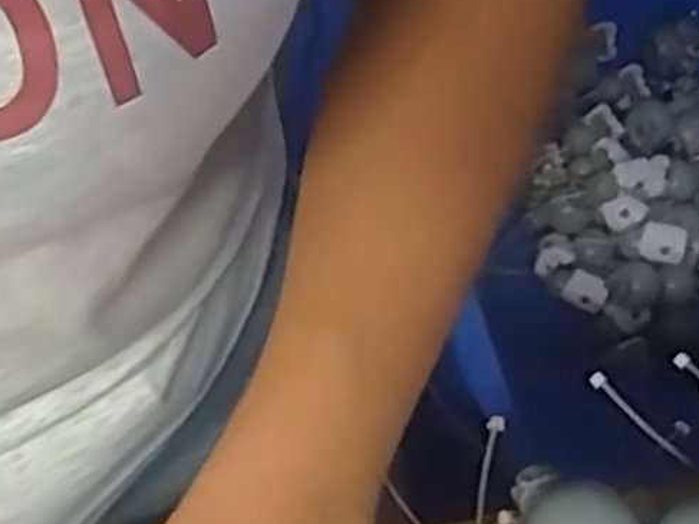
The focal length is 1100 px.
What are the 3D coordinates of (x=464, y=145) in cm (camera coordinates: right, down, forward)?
(3.2, -3.2, 30.2)

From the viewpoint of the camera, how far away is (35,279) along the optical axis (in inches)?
11.05

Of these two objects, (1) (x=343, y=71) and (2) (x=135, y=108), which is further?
(1) (x=343, y=71)

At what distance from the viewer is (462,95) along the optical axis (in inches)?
11.80

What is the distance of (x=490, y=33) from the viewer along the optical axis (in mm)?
294

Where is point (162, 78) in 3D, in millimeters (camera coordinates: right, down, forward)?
(-34, -34, 200)

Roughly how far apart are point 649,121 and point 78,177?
684 mm

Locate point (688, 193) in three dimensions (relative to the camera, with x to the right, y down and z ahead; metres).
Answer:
(0.259, -0.053, 0.842)

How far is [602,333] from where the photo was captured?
81.5 centimetres

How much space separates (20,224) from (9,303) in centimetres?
7.5

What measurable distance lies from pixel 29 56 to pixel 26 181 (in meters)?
0.028

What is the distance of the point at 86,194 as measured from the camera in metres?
0.215

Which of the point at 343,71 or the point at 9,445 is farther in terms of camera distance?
the point at 9,445

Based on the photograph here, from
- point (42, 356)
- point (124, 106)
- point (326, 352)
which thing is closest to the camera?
point (124, 106)

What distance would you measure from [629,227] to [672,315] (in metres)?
0.071

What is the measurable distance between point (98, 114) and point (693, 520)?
23.0cm

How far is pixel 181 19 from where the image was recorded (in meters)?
0.196

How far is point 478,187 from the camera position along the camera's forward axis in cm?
30.2

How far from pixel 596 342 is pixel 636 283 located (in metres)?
0.055

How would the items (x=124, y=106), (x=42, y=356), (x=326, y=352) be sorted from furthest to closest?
(x=42, y=356) → (x=326, y=352) → (x=124, y=106)

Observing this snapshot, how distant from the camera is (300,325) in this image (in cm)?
28.6

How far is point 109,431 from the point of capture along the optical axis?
370 millimetres
